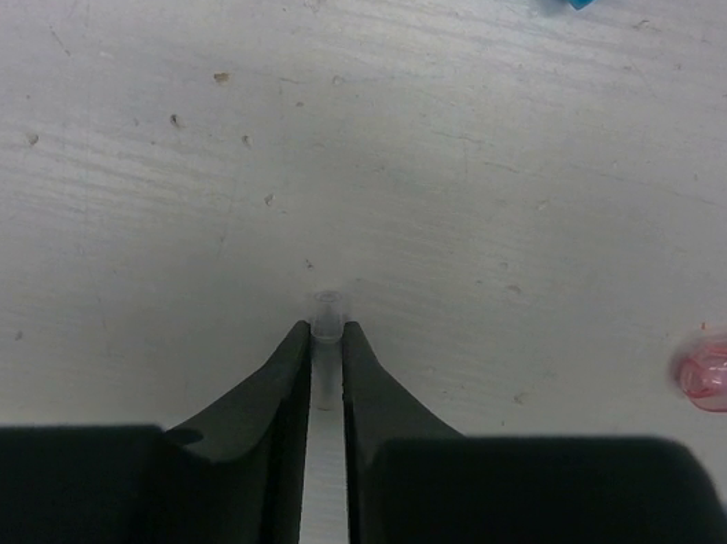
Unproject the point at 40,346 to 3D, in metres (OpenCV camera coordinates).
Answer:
(-0.092, 0.021, 0.149)

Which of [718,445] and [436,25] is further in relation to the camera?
[718,445]

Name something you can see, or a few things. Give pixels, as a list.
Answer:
- small clear cap [329,308]

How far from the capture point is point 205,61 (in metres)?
0.127

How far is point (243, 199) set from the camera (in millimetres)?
138

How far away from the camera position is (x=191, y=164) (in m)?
0.135

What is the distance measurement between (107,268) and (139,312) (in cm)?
1.5

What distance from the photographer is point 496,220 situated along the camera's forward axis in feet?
0.468

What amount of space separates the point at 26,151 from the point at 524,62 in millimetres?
126

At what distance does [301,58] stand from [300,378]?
0.249 feet

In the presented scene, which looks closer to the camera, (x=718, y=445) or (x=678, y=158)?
(x=678, y=158)

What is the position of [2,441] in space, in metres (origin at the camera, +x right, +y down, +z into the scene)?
(-0.024, 0.011, 0.034)

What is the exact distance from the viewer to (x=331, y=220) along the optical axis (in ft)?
0.462

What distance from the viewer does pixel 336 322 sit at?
15.0cm

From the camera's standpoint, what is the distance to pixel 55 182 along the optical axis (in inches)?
5.31

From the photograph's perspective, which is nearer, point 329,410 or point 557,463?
point 557,463

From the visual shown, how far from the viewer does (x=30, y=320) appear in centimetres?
14.6

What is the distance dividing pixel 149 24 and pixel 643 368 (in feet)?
0.533
